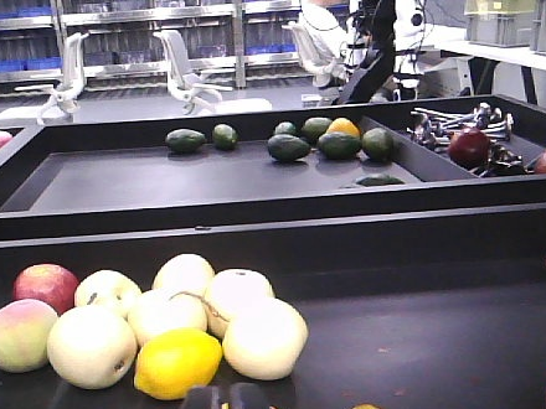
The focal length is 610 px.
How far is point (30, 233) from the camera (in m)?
0.92
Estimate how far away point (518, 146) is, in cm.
136.8
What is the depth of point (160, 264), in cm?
83.3
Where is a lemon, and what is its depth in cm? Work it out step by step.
Pixel: (179, 360)
Edge pixels: (159, 398), (194, 329)
Size in pixels = sqrt((194 - 159)**2 + (398 - 329)**2) = 77 px
Actual size ~ 7.5 cm
Depth = focal length * actual size / size in pixels = 610 * 7.5 / 77 = 59.4 cm
